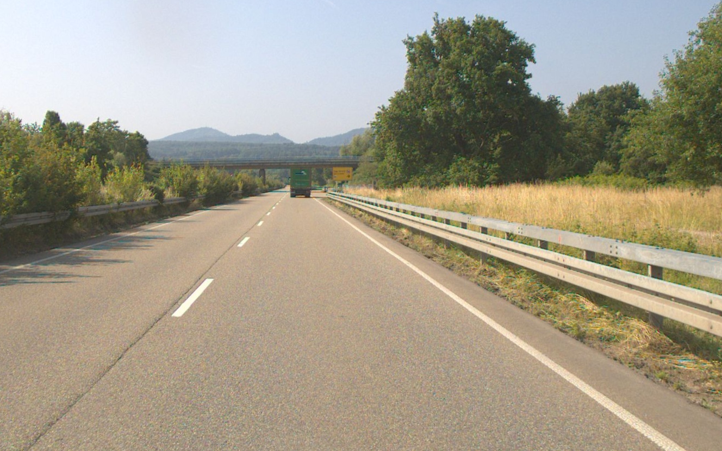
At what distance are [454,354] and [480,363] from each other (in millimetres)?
476

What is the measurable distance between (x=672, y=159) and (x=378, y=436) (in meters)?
32.1

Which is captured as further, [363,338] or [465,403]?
[363,338]

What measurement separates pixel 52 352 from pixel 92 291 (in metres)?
4.88

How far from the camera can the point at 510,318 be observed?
10587mm

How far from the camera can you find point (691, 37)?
35.7 meters

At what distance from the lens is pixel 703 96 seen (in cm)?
3119

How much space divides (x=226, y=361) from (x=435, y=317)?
11.3 feet

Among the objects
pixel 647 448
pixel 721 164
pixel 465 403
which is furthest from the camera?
pixel 721 164

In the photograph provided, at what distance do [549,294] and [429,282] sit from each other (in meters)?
2.38

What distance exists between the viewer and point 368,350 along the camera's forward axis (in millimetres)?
8401

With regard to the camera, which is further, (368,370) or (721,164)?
(721,164)

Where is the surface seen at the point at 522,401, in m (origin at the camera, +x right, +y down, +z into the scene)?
(1.17, 1.22, 6.53)

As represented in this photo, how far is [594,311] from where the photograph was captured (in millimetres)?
10652

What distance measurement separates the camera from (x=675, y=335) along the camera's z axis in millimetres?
8971

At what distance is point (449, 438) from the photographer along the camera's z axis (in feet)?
18.4

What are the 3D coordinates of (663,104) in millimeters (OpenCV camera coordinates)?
(10867, -4161, 32005)

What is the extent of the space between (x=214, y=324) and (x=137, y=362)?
2.15 meters

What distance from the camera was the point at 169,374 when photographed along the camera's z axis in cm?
722

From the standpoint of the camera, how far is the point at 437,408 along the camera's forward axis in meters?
6.25

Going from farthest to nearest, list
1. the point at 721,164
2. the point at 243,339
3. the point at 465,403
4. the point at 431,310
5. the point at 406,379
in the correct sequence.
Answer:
the point at 721,164
the point at 431,310
the point at 243,339
the point at 406,379
the point at 465,403

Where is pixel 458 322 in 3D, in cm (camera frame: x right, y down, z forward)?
(112, 106, 1028)

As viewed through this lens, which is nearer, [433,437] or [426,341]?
[433,437]
